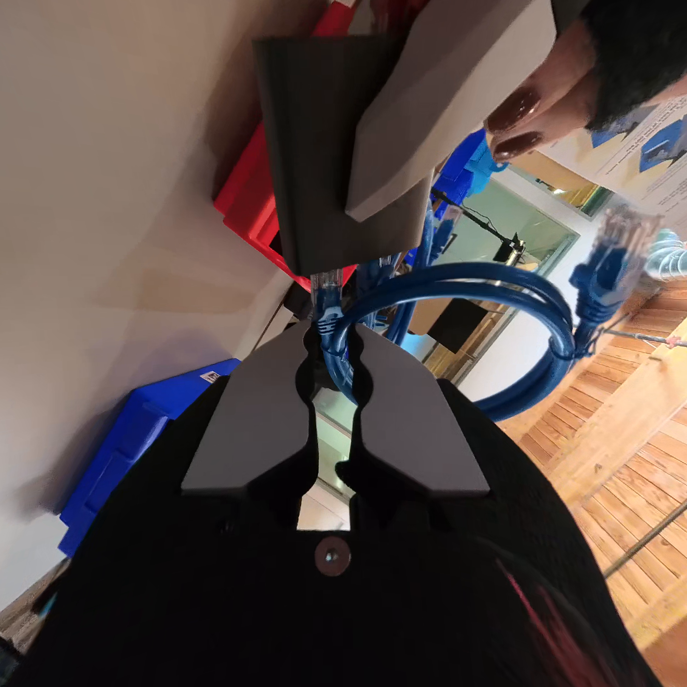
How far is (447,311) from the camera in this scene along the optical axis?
70.57 inches

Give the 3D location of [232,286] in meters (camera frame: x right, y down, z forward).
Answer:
(-0.146, -0.074, 0.394)

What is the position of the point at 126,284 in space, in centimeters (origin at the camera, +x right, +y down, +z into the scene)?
(-16.6, -4.5, 22.9)

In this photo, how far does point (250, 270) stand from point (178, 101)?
0.774 feet

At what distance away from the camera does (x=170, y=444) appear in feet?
0.24

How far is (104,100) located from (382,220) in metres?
0.16

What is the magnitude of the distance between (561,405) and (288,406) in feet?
15.11

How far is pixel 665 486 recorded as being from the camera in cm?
234.2

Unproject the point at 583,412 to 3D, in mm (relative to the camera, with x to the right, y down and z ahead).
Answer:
(2633, 765, 3423)

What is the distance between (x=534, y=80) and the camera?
75mm

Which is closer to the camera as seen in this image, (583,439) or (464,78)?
(464,78)

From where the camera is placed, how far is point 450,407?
85 mm

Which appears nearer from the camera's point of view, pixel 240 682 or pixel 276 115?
pixel 240 682

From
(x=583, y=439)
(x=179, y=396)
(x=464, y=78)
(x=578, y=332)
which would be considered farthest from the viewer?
(x=583, y=439)

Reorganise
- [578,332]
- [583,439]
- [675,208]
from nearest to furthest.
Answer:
[578,332] → [675,208] → [583,439]

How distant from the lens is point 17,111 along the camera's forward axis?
0.398 feet

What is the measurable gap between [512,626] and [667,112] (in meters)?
0.77

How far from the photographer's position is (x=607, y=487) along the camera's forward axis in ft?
8.86

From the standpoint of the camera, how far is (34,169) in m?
0.14

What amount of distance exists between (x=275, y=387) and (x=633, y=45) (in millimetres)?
115

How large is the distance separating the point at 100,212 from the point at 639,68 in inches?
9.33

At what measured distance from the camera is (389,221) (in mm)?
95

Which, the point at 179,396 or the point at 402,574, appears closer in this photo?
the point at 402,574
